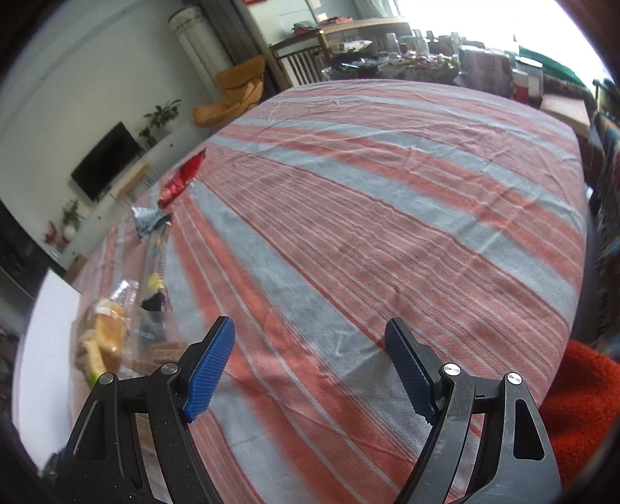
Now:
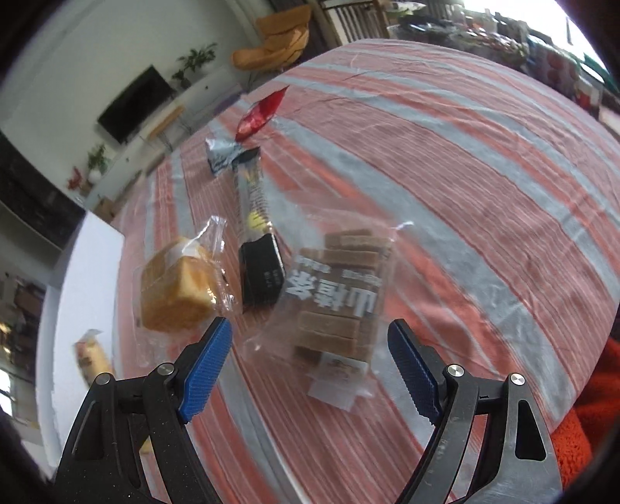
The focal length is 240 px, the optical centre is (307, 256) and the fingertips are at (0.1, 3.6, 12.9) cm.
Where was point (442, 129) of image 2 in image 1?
[321, 167]
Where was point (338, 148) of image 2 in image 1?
[225, 207]
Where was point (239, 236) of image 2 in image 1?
[141, 295]
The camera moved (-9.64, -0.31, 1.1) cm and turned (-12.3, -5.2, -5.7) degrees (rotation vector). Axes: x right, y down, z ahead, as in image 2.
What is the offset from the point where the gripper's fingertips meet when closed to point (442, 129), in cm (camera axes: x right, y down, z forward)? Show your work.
Same point in image 1: (321, 167)
Lens distortion: too large to triangulate
Depth ≈ 19.8 cm
Right of the camera ≈ 14.3 cm
Down from the camera ≈ -13.4 cm
Offset = (right, down, depth) - fingertips = (14.3, -13.4, 19.8) - (0.1, 3.6, 12.9) = (14.2, -17.0, 6.9) cm
Between the fingers? no
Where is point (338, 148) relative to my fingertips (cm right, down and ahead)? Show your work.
Same point in image 1: (225, 207)
Lens distortion: too large to triangulate
Depth ≈ 24.0 cm
Right of the camera ≈ 3.4 cm
Down from the camera ≈ -11.8 cm
Offset = (right, down, depth) - fingertips = (3.4, -11.8, 24.0) - (0.1, 3.6, 12.9) = (3.3, -15.4, 11.1) cm
Between the fingers? no
